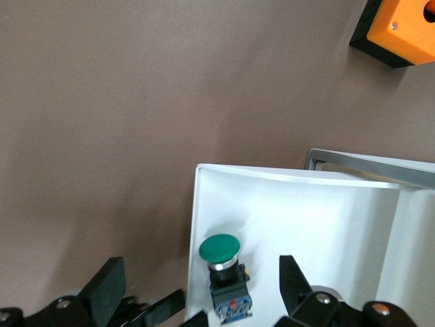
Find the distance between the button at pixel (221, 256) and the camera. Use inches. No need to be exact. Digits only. 9
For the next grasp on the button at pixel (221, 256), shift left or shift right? right
